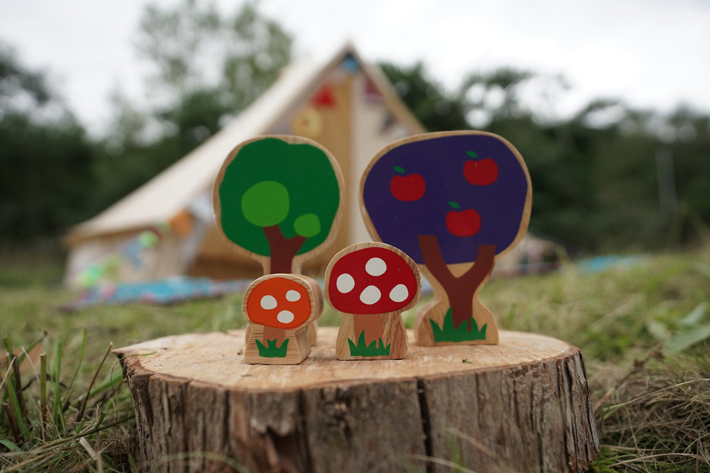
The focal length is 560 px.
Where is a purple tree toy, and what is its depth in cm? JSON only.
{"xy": [450, 220], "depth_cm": 42.1}
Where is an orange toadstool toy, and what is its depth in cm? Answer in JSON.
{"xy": [280, 317], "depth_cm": 36.6}
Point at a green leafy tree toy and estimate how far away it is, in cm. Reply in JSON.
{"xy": [279, 200], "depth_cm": 41.9}
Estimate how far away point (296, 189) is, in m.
0.417
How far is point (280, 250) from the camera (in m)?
0.421
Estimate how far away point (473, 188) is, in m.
0.423
